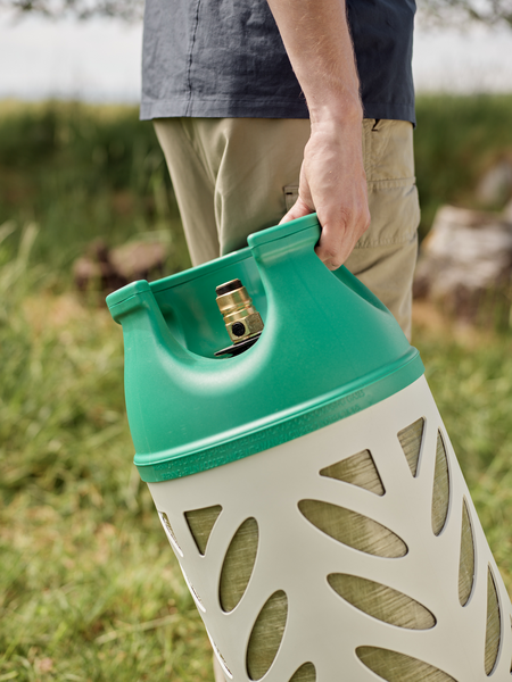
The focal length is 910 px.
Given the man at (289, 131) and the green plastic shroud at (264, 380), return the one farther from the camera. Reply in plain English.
Depth comparison of the man at (289, 131) and the green plastic shroud at (264, 380): the farther is the man.

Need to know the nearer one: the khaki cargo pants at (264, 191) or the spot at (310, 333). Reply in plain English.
Of the khaki cargo pants at (264, 191) and the spot at (310, 333), the shallower in depth is the spot at (310, 333).

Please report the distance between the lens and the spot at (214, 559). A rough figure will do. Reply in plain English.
From the lens, the spot at (214, 559) is about 87 cm away.

